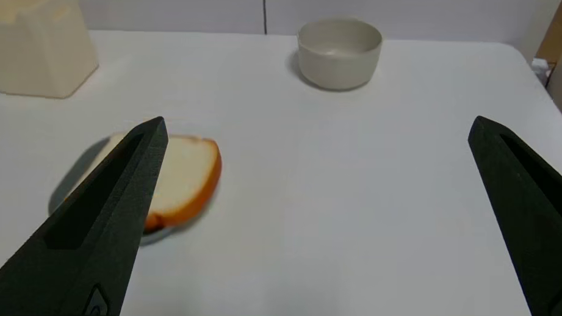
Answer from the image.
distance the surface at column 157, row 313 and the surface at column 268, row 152 8.1 inches
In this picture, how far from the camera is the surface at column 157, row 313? 12.2 inches
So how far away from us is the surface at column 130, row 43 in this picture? 25.4 inches
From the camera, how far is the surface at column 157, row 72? 22.8 inches
